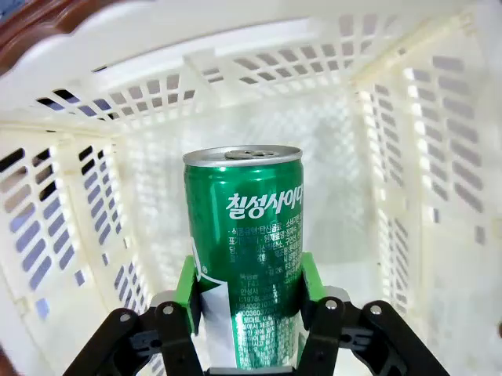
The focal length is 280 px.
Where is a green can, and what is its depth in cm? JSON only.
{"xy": [245, 227], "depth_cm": 10.4}
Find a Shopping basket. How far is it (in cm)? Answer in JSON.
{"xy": [94, 117], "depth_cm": 17.0}
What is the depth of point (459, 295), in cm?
12.5
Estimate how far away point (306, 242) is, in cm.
26.6
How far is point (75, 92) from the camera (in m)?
0.11
